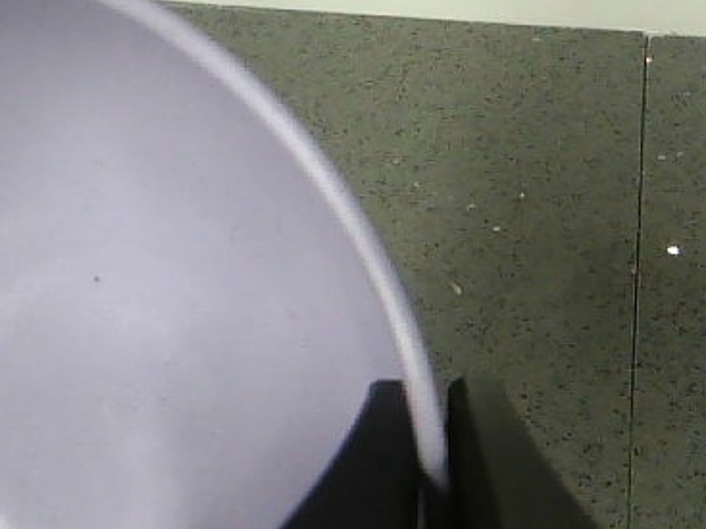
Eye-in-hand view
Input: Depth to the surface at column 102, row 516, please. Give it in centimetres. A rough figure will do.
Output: ~17 centimetres.
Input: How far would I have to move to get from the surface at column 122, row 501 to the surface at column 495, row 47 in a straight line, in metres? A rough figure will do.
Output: ~0.45 metres.
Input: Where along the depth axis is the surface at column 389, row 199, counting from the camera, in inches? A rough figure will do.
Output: ~20 inches.
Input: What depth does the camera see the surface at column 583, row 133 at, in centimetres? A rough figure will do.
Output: ~52 centimetres.
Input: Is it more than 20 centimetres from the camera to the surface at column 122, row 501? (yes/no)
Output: No.
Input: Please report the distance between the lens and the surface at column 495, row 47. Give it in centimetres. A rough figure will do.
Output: ~56 centimetres.
